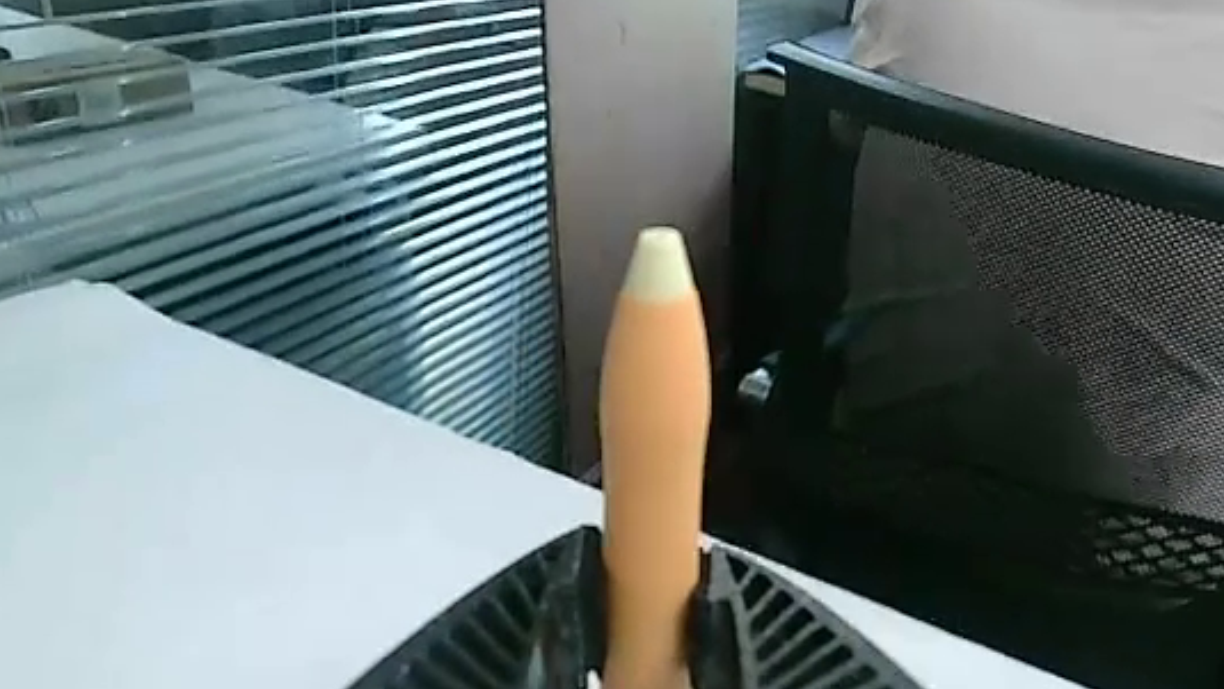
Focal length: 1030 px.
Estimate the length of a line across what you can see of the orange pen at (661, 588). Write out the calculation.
True span ≈ 1.2 cm
Edge pixels: (605, 588), (696, 588)
Span in the image = 696 - 605 = 91 px
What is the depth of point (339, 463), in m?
0.592
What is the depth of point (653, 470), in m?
0.127
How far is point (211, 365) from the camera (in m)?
0.667
